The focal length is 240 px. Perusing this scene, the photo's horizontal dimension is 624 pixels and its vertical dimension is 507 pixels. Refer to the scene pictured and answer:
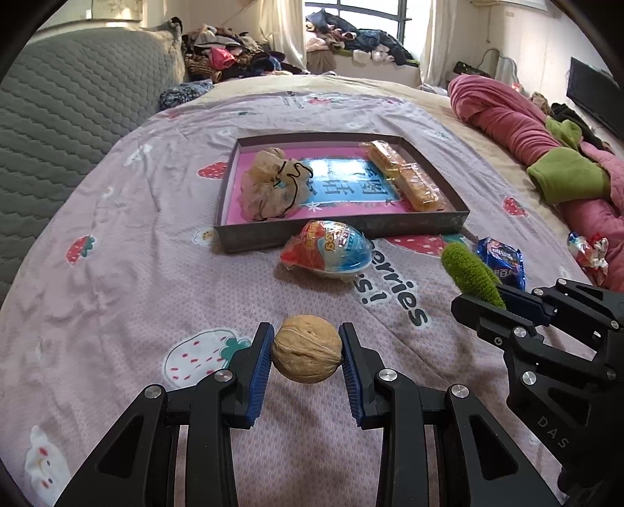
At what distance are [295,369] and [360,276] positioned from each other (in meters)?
0.144

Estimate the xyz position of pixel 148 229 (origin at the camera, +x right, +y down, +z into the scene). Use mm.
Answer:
(-201, -48, 252)

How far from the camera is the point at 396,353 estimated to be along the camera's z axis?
0.551 feet

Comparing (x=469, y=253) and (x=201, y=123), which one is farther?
(x=201, y=123)

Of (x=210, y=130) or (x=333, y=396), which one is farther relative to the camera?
(x=210, y=130)

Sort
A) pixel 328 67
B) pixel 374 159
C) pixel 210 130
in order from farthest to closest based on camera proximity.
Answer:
pixel 328 67 > pixel 210 130 > pixel 374 159

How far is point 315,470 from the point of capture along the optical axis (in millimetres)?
112

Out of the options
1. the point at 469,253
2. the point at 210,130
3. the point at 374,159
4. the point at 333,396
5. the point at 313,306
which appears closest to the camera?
the point at 469,253

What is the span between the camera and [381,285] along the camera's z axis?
0.215 meters

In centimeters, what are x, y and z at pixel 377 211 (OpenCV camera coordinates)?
(8.4, -6.8, 28.0)

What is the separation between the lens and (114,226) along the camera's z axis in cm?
25.4

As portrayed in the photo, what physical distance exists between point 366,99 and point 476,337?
30.63 inches

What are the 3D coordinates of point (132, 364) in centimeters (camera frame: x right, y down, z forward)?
(-14.6, 8.0, 14.8)

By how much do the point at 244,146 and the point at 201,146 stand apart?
109 mm

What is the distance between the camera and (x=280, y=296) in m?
0.206

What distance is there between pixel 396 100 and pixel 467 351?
0.886 m

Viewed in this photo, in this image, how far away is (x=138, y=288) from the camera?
0.196m

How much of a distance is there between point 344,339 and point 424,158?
35.3 centimetres

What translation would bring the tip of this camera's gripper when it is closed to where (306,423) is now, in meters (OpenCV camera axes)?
(-0.001, 0.068, 0.005)

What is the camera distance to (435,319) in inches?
7.28

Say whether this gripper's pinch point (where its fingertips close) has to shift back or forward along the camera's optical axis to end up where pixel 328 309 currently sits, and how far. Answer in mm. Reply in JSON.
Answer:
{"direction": "forward", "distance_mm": 67}

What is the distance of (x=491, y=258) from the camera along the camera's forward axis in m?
0.209

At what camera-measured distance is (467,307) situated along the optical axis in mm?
113

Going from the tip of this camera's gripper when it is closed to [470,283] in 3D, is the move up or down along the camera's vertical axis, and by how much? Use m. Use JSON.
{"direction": "up", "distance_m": 0.026}

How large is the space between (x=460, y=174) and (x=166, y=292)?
1.625 ft

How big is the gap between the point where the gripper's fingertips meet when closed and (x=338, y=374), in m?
0.054
